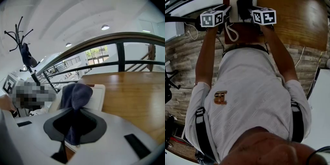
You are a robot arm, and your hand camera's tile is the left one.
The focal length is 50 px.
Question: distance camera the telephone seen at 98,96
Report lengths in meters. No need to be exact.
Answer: Roughly 0.14 m from the viewpoint.

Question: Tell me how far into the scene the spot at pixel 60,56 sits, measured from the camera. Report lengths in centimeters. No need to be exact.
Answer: It's 50 cm away.

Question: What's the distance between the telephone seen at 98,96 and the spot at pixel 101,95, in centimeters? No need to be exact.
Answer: I get 1 cm.

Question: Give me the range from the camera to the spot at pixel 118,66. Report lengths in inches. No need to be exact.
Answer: 15 in.

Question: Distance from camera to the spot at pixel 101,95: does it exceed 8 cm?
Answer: yes

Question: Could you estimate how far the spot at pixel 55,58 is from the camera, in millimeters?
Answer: It's about 549 mm away.

